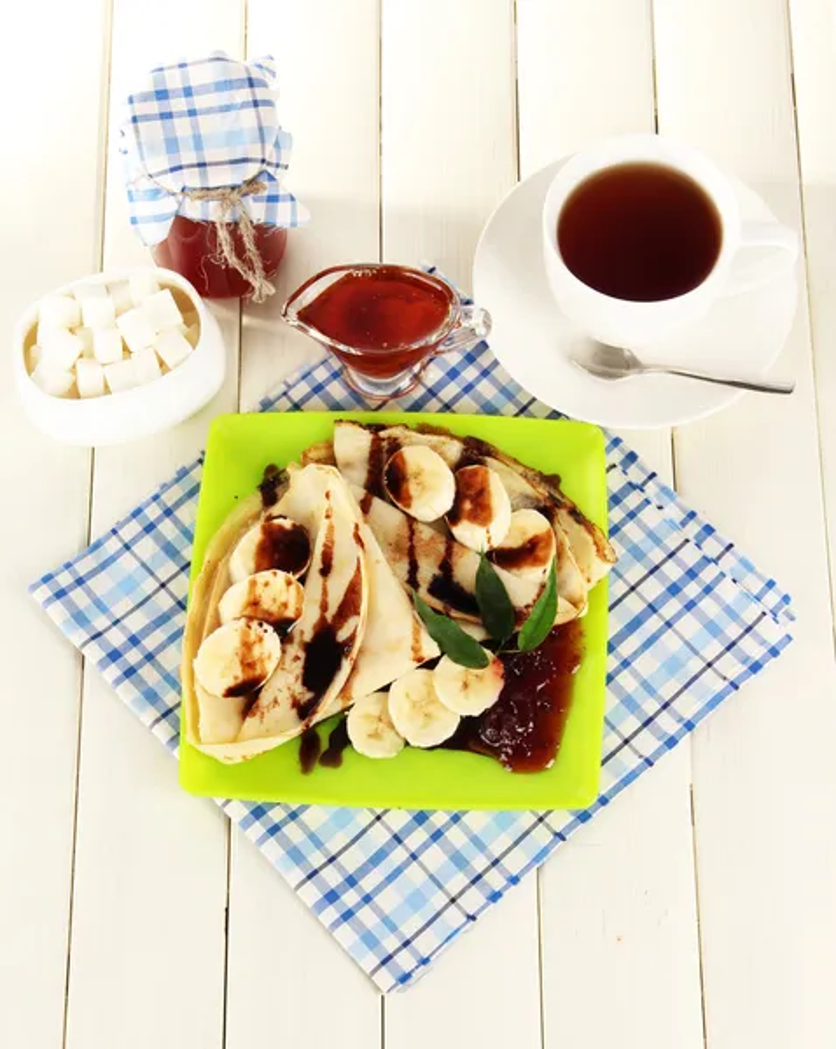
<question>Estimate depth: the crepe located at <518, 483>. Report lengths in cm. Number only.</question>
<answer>92.2</answer>
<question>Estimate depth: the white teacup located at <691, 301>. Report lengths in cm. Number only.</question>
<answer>86.3</answer>
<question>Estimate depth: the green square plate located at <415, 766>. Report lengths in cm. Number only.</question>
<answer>90.3</answer>
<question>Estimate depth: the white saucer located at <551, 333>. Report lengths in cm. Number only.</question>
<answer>93.1</answer>
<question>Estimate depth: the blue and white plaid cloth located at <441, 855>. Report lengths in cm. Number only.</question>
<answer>90.9</answer>
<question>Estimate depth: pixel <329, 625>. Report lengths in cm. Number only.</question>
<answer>89.3</answer>
